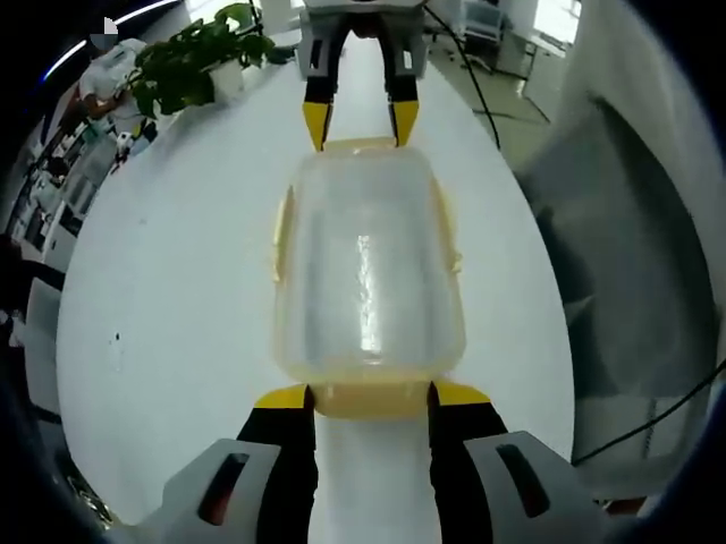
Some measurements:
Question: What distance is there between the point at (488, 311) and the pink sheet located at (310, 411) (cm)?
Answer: not visible

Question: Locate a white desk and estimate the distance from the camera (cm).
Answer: (170, 295), 22.1 centimeters

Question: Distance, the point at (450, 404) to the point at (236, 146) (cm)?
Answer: about 43.5 centimeters

